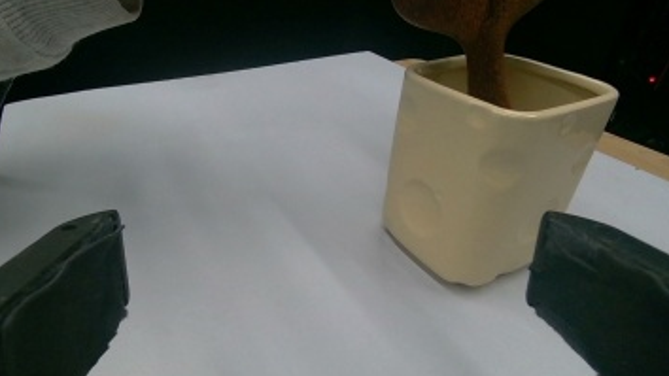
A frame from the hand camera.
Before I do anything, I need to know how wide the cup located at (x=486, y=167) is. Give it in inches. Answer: Approximately 3.8 in
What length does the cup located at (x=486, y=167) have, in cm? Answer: Approximately 13.6 cm
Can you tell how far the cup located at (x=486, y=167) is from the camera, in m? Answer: Approximately 0.187 m
